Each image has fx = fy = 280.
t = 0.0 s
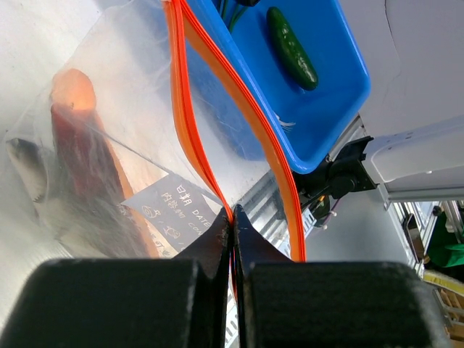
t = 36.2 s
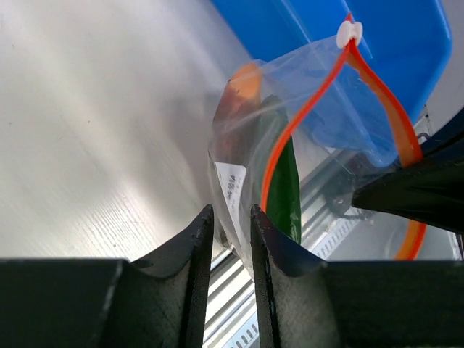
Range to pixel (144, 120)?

341mm

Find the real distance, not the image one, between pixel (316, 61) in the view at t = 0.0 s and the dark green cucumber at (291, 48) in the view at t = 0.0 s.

63mm

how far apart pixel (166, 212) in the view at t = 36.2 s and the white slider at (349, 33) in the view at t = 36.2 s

277mm

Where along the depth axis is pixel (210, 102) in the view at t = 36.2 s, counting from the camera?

387mm

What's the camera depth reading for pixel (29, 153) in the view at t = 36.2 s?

281mm

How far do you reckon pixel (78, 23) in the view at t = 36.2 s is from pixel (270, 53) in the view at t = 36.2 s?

228mm

